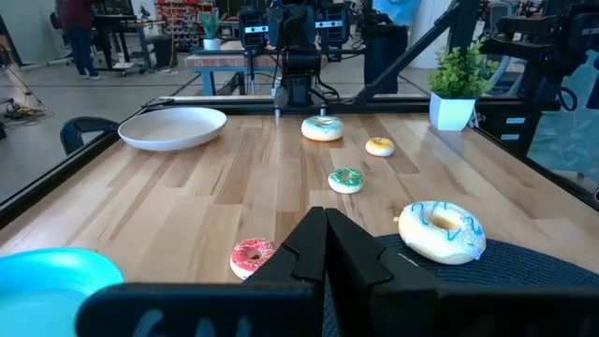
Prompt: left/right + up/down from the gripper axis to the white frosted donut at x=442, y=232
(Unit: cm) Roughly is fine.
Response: The alignment correction needed for the white frosted donut at x=442, y=232 in the gripper's frame is 12 centimeters right and 10 centimeters down.

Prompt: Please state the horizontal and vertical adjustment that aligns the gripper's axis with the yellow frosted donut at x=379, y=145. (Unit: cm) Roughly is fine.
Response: The gripper should go 12 centimeters right and 8 centimeters down.

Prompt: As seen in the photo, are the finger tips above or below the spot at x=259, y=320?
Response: In the photo, the finger tips are above the spot at x=259, y=320.

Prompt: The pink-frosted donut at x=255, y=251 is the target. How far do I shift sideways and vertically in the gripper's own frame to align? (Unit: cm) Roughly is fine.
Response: Aligning the claw with the pink-frosted donut at x=255, y=251 in the gripper frame takes 6 centimeters left and 12 centimeters down.

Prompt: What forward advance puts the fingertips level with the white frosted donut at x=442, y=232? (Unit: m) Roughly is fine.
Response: Looks like 0.16 meters.

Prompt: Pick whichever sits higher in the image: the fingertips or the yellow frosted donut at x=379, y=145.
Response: The yellow frosted donut at x=379, y=145 is higher in the image.

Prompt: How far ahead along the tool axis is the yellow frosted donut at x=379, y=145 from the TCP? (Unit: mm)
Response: 408 millimeters more.

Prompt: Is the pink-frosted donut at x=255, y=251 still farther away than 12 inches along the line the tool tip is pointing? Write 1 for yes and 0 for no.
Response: 0

